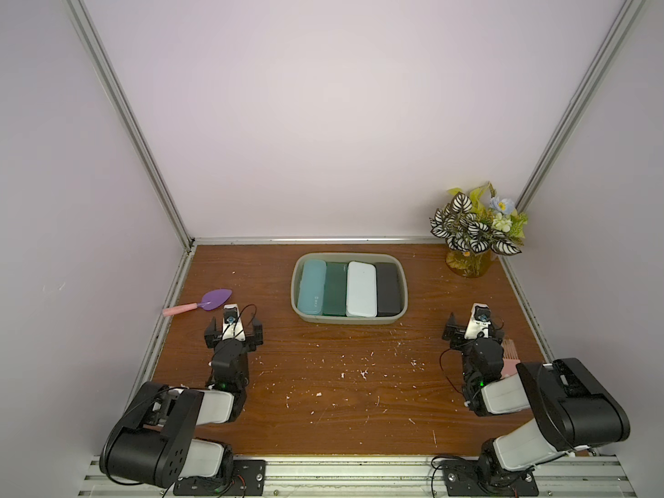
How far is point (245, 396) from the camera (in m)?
0.72
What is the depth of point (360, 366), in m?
0.92
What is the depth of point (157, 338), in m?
1.05
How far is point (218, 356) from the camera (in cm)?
68.2
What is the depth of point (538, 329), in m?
1.05
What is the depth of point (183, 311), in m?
1.04
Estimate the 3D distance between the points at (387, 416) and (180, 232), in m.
0.93
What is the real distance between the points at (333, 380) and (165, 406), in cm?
48.5
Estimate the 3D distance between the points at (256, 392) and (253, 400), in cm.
2.1
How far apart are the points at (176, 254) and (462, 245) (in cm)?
98.1
